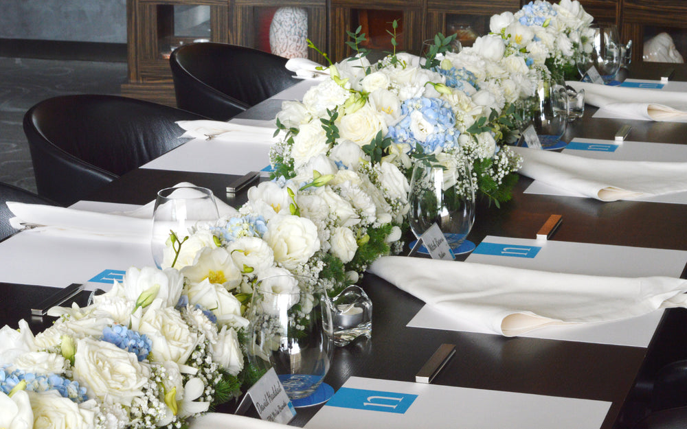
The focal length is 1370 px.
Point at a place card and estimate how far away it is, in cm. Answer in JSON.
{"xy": [268, 399], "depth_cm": 138.0}
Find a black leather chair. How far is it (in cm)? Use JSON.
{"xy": [95, 141], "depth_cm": 299.7}
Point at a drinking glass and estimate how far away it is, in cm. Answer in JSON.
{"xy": [292, 331], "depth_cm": 138.5}
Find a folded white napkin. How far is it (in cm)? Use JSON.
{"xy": [93, 219], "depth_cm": 203.8}
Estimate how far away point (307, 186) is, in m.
1.697
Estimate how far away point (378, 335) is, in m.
1.660
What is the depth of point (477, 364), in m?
1.578
